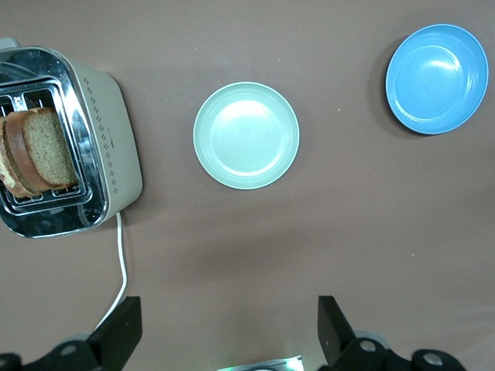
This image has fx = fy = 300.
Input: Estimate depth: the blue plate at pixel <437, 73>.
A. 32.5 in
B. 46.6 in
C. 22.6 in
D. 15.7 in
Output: C
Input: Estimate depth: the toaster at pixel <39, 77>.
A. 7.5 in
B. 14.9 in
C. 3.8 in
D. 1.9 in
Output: B
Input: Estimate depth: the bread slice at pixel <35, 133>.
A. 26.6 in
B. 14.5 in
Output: B
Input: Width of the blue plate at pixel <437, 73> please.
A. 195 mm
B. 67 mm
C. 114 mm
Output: A
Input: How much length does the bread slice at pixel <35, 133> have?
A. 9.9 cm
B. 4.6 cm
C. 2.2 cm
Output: A
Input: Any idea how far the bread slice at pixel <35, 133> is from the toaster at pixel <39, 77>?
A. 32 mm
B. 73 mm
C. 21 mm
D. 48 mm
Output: B
